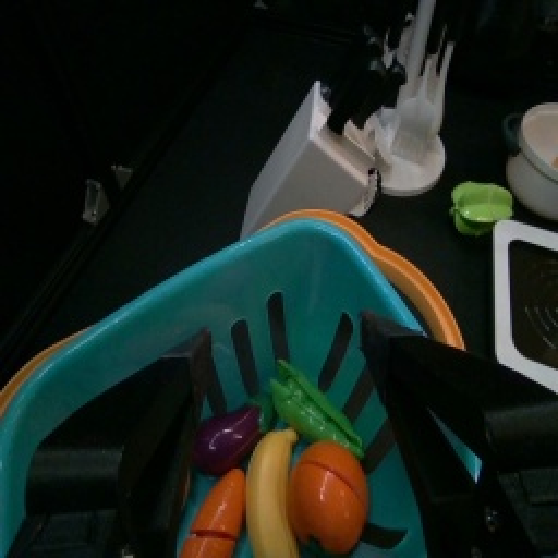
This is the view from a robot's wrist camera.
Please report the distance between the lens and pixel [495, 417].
I'd say 73 mm.
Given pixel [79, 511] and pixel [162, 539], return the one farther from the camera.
pixel [162, 539]
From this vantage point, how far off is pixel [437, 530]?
About 99 mm from the camera.
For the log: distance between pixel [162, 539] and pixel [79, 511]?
About 36 mm apart.
